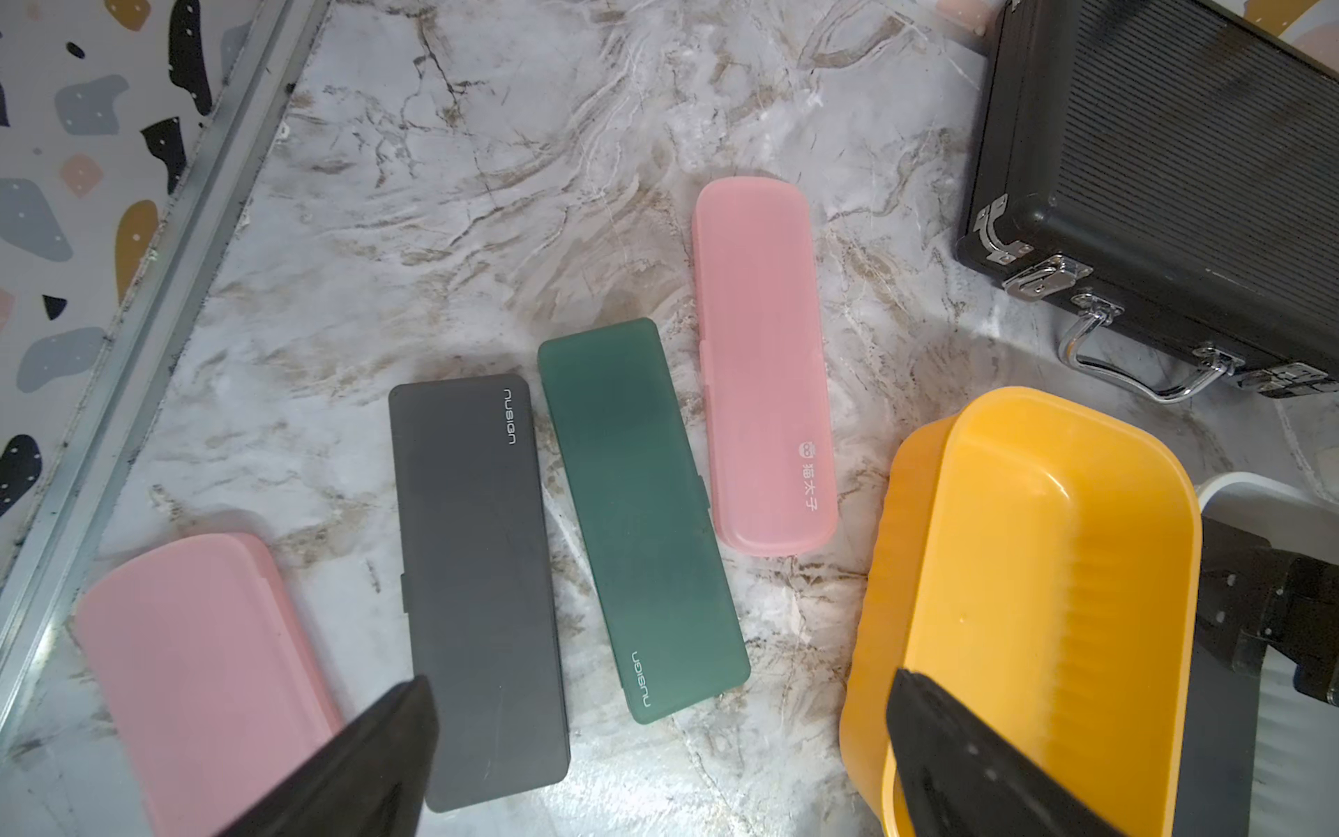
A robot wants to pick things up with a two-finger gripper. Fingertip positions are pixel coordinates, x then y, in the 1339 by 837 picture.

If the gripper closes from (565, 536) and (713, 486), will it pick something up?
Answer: Yes

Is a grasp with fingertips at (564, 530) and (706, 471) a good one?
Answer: Yes

